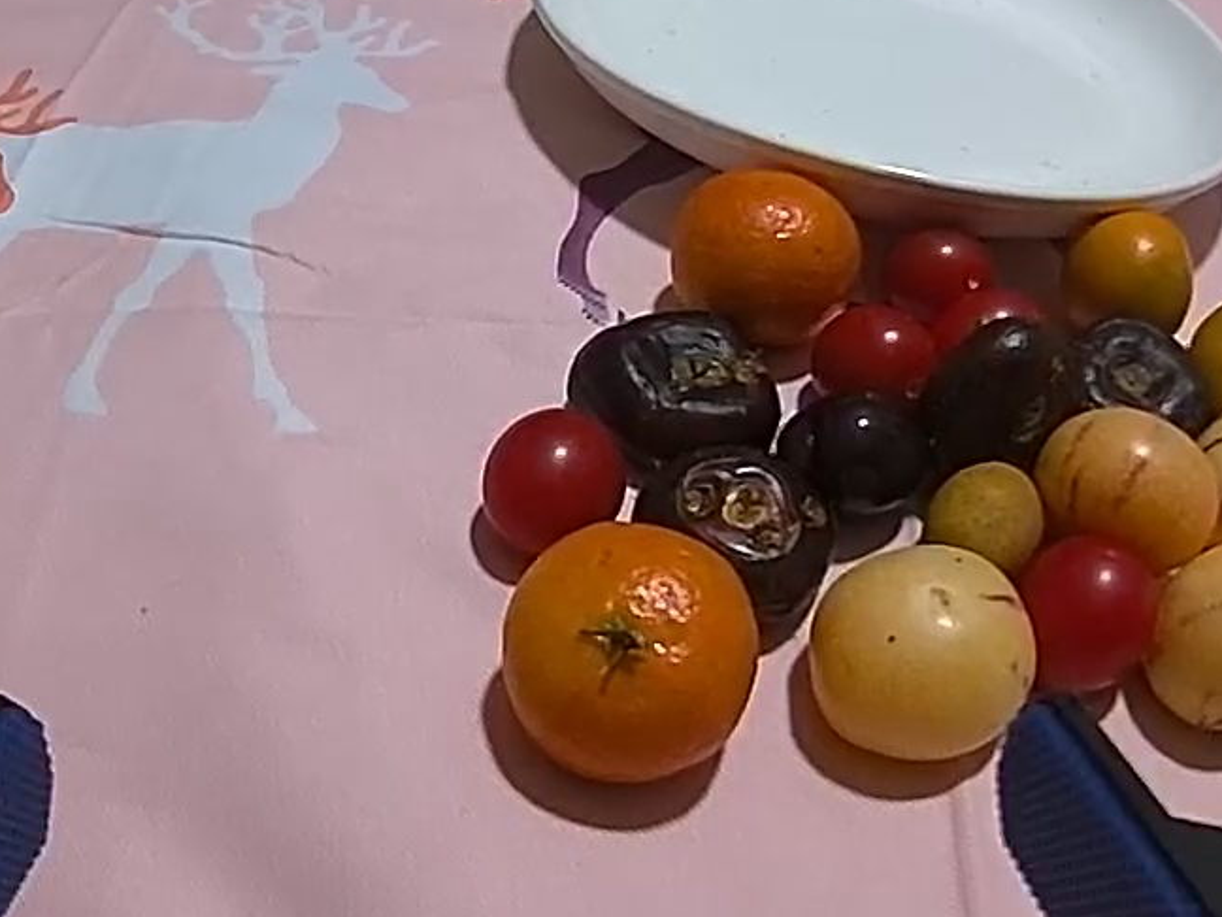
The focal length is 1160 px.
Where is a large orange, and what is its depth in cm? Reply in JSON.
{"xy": [627, 627], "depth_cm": 18.6}
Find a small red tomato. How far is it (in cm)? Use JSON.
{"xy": [553, 474], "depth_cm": 23.1}
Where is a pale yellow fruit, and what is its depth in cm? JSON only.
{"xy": [919, 636], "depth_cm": 19.2}
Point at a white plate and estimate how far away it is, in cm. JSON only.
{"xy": [940, 57], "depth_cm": 39.6}
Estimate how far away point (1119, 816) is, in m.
0.083
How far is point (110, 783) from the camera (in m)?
0.198
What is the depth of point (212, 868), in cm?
18.7
